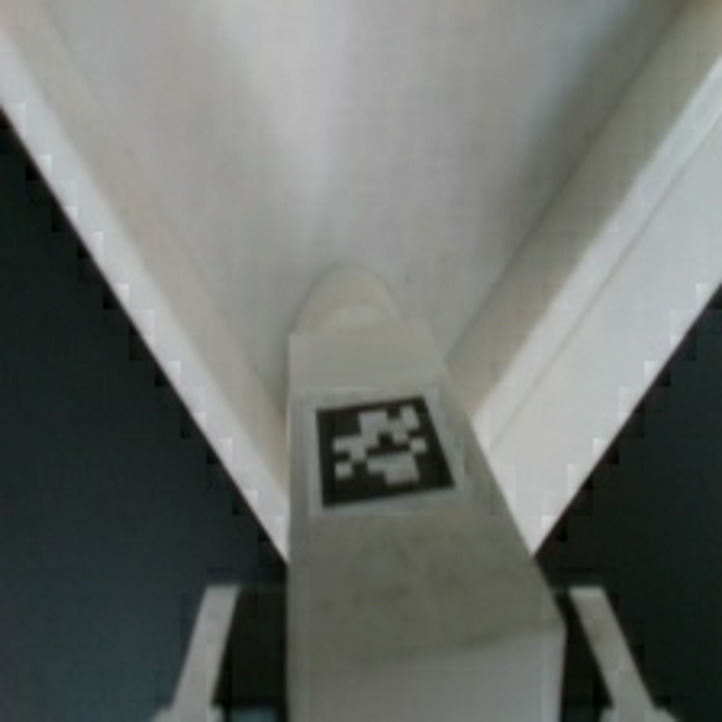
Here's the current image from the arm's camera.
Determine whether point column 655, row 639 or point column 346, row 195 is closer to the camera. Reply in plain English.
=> Point column 346, row 195 is closest.
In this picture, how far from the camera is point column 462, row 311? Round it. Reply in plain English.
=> Depth: 14 cm.
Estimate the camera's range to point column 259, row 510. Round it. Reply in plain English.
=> That's 12 cm.
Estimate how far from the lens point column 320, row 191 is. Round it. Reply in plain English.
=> Estimated at 13 cm.
